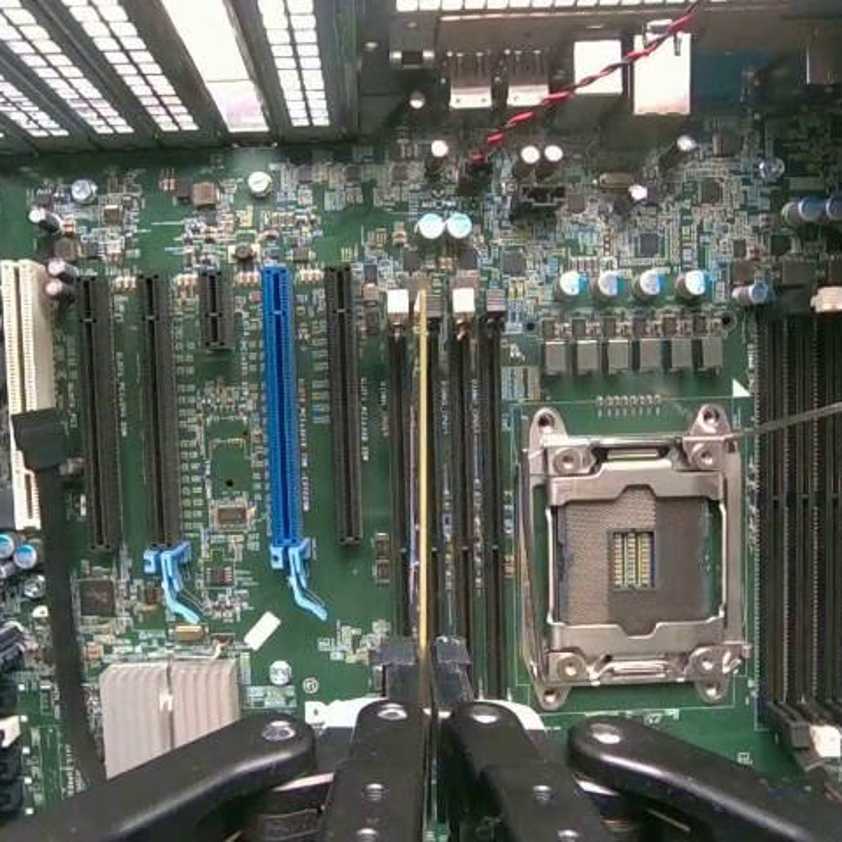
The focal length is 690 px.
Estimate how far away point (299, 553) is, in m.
0.224
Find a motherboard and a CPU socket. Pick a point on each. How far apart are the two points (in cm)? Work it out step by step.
Motherboard: pixel (295, 351), depth ~ 23.2 cm
CPU socket: pixel (634, 579), depth ~ 23.5 cm
Difference in the image plane ~ 13.9 cm
Depth difference = 23.5 - 23.2 = 0.3 cm
Straight-line distance = sqrt(difference in the image plane**2 + depth difference**2) = sqrt(13.9**2 + 0.3**2) = 13.9 cm
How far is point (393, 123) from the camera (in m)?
0.229
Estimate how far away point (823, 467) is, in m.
0.234
